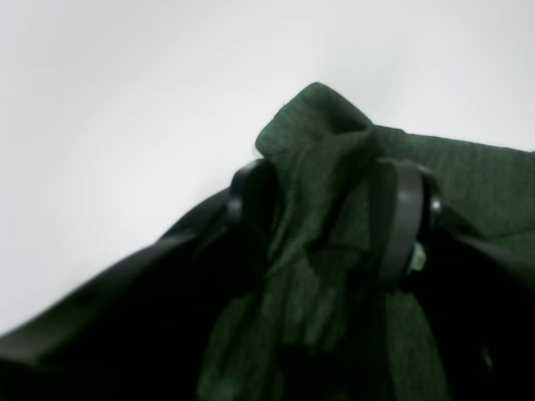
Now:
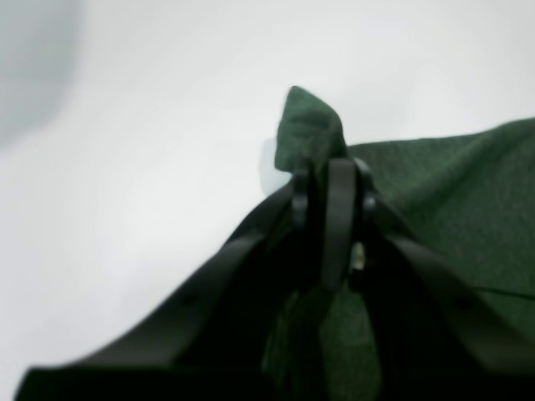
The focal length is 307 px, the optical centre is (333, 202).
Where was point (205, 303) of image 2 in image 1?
on the gripper
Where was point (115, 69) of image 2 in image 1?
[8, 25]
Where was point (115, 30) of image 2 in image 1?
out of view
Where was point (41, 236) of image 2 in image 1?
out of view
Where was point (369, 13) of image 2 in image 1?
out of view
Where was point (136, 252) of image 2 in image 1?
[36, 282]
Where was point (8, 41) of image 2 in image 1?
out of view
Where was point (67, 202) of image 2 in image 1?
out of view
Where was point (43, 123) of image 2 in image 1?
out of view
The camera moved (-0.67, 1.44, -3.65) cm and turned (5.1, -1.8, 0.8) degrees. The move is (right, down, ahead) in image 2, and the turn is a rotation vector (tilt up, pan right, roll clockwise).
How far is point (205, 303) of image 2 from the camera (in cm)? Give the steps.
In image 1: it moves with the camera, so can't triangulate
Depth ~ 5.9 cm
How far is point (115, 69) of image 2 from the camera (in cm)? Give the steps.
In image 1: (8, 25)
Lens distortion: too large to triangulate
Depth ~ 15.9 cm
